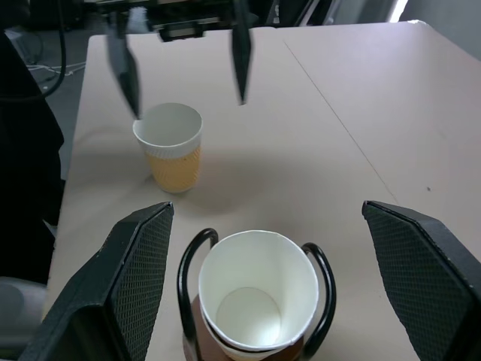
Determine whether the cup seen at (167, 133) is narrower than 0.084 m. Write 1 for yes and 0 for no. 1
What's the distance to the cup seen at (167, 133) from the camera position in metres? 0.342
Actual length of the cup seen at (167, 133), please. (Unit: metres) 0.098
